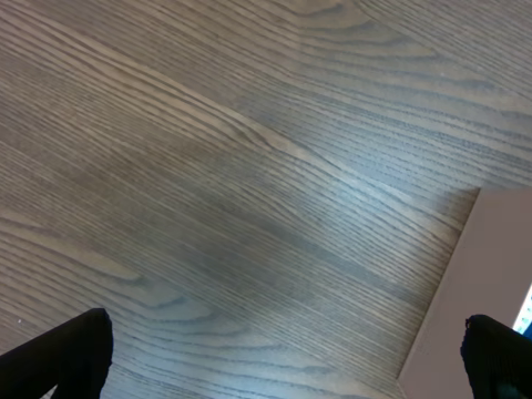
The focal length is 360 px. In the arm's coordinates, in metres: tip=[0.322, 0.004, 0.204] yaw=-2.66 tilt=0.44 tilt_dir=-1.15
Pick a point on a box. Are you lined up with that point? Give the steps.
Box: pixel (519, 217)
Spot straight below the gripper: (282, 236)
Gap right in the picture ≈ 0.161 m
Gap up in the picture ≈ 0.022 m
Picture right, in the arm's axes = (cos(yaw), sin(yaw)) = (cos(-2.66), sin(-2.66)) = (-0.886, -0.463)
Picture up, in the arm's axes = (-sin(yaw), cos(yaw)) = (0.463, -0.886)
Move = gap right · picture right + gap up · picture up = 0.161 · (-0.886, -0.463) + 0.022 · (0.463, -0.886) = (-0.132, -0.094) m
Goal = tip + move = (0.322, 0.004) + (-0.132, -0.094) = (0.190, -0.090) m
Length of the move = √((-0.132)² + (-0.094)²) = 0.162 m
Lined up (within 0.02 m)? 0.162 ≥ 0.02, so no
